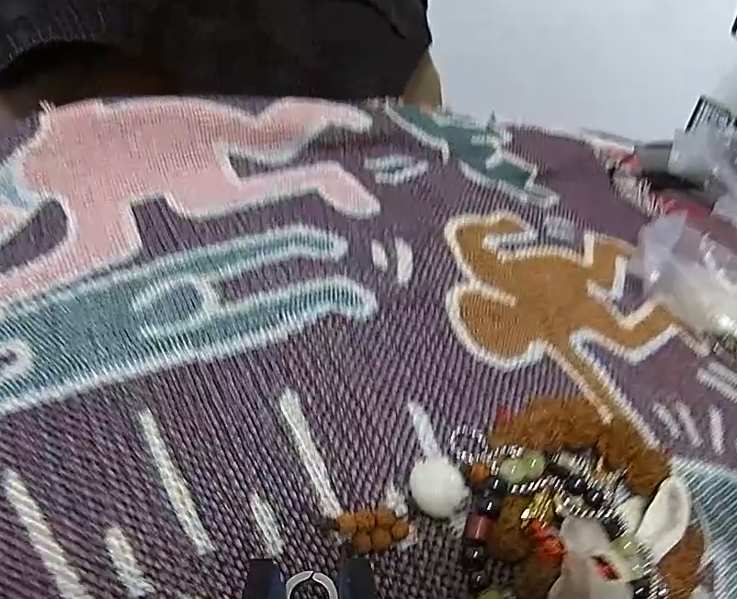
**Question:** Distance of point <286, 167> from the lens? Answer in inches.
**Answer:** about 12.7in

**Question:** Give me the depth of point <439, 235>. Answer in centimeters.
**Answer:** about 29.8cm

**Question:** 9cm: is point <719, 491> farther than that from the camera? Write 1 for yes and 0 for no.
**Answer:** 1

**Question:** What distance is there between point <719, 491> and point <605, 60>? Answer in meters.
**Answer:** about 0.860m

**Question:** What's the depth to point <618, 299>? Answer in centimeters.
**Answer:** about 29.9cm

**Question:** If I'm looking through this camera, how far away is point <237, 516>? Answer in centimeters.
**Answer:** about 15.2cm

